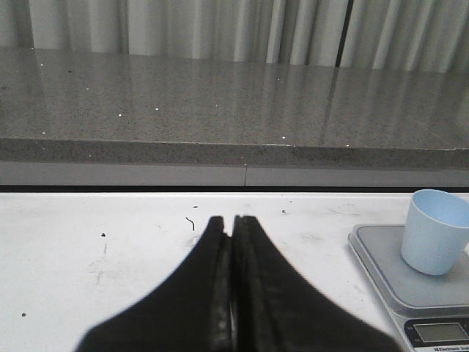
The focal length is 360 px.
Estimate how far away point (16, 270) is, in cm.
44.3
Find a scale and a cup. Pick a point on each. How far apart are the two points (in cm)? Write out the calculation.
Scale: pixel (427, 306), depth ≈ 39.7 cm
Cup: pixel (435, 238), depth ≈ 40.5 cm
Difference across the image ≈ 7.3 cm
Depth difference = 40.5 − 39.7 = 0.8 cm
Total distance = √(difference across the image² + depth difference²) = √(7.3² + 0.8²) = 7.3 cm
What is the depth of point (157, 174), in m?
0.60
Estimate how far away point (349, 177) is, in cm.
65.0
